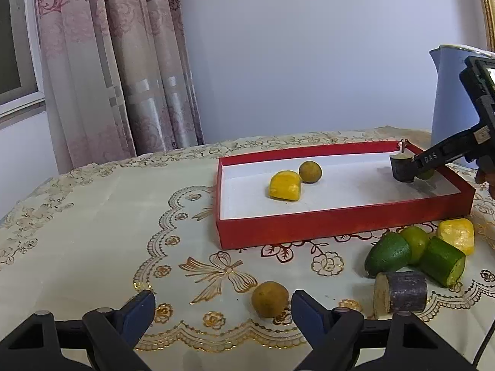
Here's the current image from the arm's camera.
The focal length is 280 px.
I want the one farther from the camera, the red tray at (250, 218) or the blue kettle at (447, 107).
It's the blue kettle.
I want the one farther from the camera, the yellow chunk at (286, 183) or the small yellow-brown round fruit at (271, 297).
It's the yellow chunk.
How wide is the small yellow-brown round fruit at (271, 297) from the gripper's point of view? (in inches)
Around 1 in across.
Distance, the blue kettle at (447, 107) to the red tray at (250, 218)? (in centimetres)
Estimated: 46 cm.
